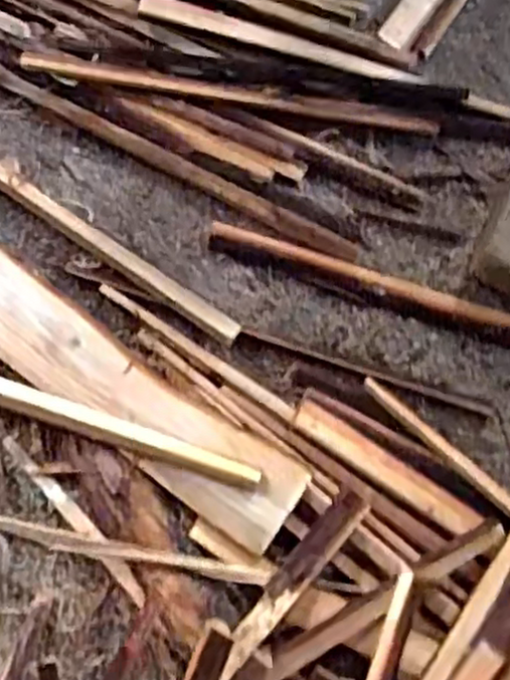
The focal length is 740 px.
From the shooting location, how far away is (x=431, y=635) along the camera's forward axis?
2.333 ft

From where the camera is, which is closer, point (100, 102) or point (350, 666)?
point (350, 666)

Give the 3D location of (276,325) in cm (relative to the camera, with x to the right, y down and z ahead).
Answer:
(2.4, -1.7, 82.8)

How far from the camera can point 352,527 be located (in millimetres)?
741

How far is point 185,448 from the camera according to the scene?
0.779 m

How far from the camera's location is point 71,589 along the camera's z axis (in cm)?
77.7

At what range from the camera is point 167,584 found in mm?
764

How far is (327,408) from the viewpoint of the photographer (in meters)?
0.791

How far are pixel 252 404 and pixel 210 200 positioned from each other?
23.9cm

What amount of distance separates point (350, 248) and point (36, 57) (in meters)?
0.427

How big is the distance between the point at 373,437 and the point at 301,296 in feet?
0.578

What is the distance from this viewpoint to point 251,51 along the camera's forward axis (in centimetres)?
83.7

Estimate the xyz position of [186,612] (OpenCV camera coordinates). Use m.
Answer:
(-0.068, 0.270, 0.758)

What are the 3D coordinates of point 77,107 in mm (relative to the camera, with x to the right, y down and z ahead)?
(-206, -271, 841)

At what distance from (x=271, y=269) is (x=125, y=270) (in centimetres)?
16.4

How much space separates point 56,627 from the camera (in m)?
0.771

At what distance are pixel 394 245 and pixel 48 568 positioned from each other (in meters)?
0.508

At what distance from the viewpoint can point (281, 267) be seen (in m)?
0.837

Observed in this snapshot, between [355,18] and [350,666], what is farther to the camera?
[355,18]

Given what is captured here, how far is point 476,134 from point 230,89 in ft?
0.960
